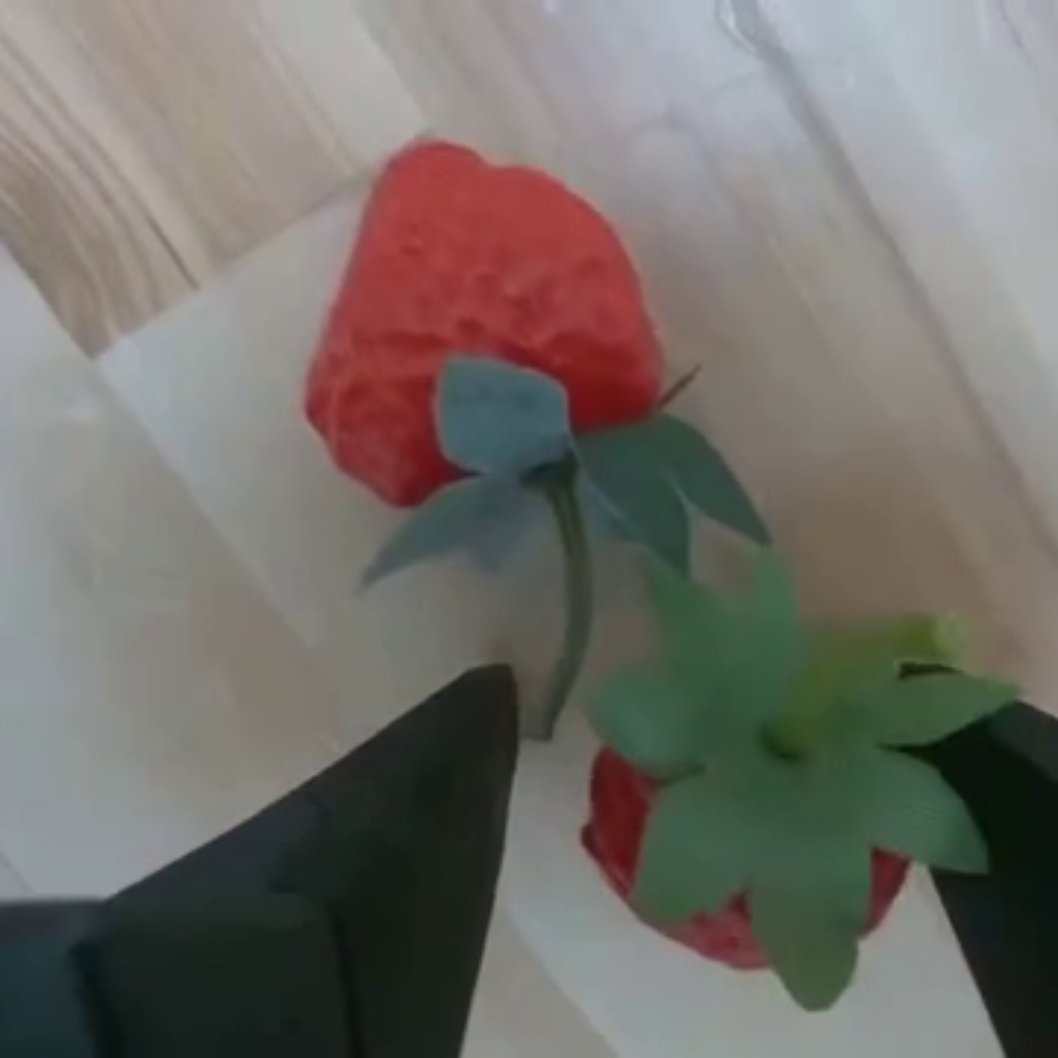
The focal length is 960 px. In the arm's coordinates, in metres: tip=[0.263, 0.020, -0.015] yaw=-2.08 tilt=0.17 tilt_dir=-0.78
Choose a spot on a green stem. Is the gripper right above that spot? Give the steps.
Green stem: at (574, 589)
Where the gripper would land: (706, 697)
Error right in the picture ≈ -0.015 m
Error up in the picture ≈ 0.014 m
Picture right, in the arm's axes = (cos(yaw), sin(yaw)) = (cos(-2.08), sin(-2.08)) = (-0.487, -0.873)
Picture up, in the arm's axes = (-sin(yaw), cos(yaw)) = (0.873, -0.487)
Move = error right × picture right + error up × picture up = -0.015 × (-0.487, -0.873) + 0.014 × (0.873, -0.487) = (0.020, 0.006) m
Target = tip + move = (0.263, 0.020) + (0.020, 0.006) = (0.283, 0.026) m
Length of the move = √(0.020² + 0.006²) = 0.021 m
Lined up (within 0.02 m)? 0.021 ≥ 0.02, so no
